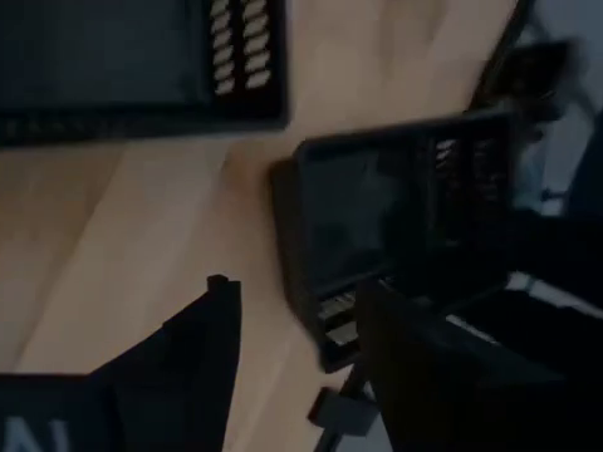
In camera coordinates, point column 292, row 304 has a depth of 24.4 cm.
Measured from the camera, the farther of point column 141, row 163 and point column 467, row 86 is point column 467, row 86.
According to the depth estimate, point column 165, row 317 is 21.0 cm from the camera.
